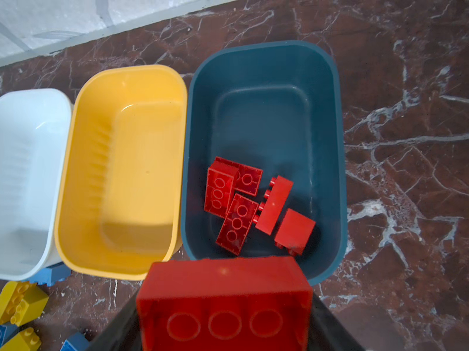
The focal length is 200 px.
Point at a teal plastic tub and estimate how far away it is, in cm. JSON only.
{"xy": [265, 69], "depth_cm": 25.7}
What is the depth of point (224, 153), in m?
0.282
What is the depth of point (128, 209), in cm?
30.1
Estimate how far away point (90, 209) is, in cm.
28.9
